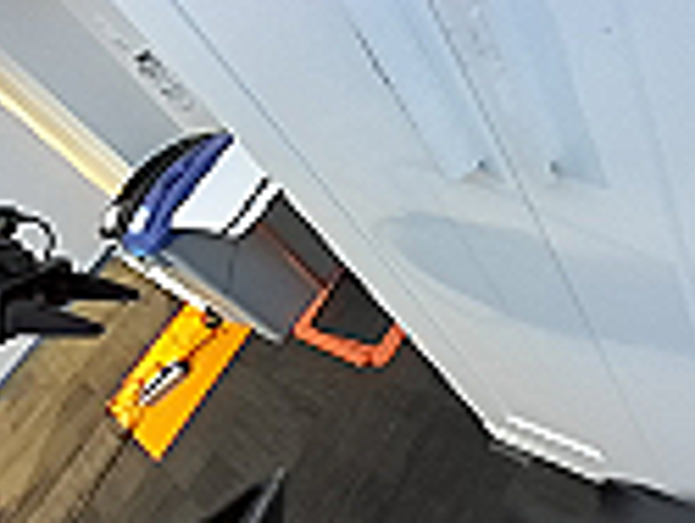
Identify the one closer to the camera: the surface at (280, 425) or the surface at (125, 470). The surface at (280, 425).
Check whether the surface at (291, 258) lies at a greater depth than the surface at (542, 364). Return a boolean. True
distance camera the surface at (347, 447) 1.38 meters.
